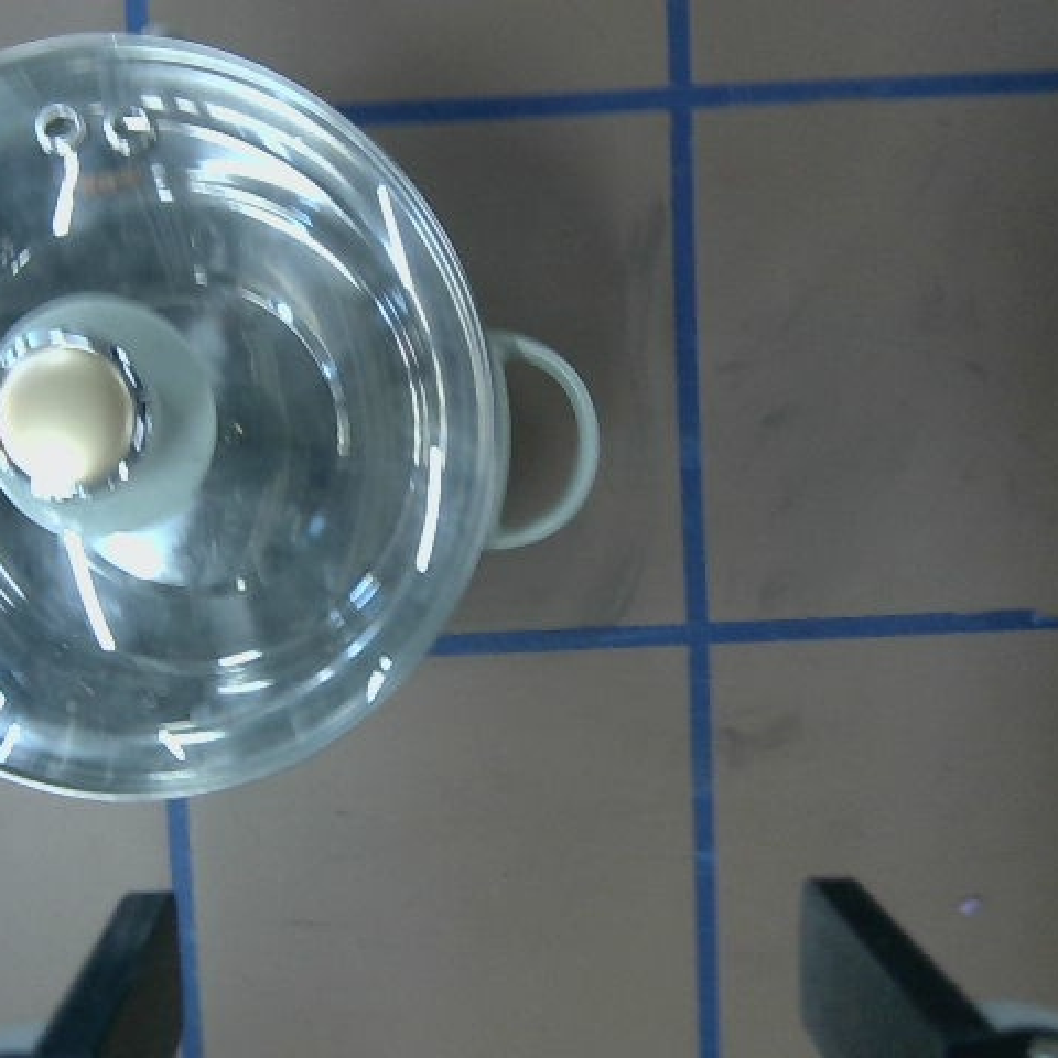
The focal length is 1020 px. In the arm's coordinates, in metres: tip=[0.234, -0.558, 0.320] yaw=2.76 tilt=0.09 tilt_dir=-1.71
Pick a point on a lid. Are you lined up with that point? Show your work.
Lid: pixel (128, 397)
Spot straight below the gripper: (449, 647)
Gap right in the image ~ -0.095 m
Gap up in the image ~ 0.097 m
Image right, in the arm's axes = (cos(yaw), sin(yaw)) = (cos(2.76), sin(2.76)) = (-0.928, 0.372)
Image up, in the arm's axes = (-sin(yaw), cos(yaw)) = (-0.372, -0.928)
Move = gap right * image right + gap up * image up = -0.095 * (-0.928, 0.372) + 0.097 * (-0.372, -0.928) = (0.052, -0.125) m
Target = tip + move = (0.234, -0.558) + (0.052, -0.125) = (0.286, -0.683) m
Distance to move = sqrt(0.052**2 + (-0.125)**2) = 0.135 m
Lined up (within 0.02 m)? 0.135 >= 0.02, so no
